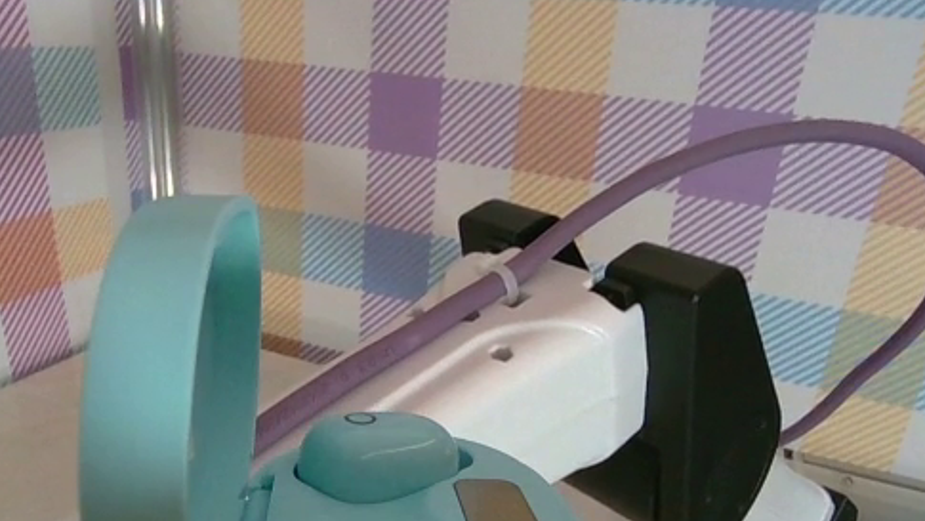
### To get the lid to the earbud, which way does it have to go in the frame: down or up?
Down

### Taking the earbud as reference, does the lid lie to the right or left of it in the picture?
Left

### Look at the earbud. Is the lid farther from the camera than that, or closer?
Closer

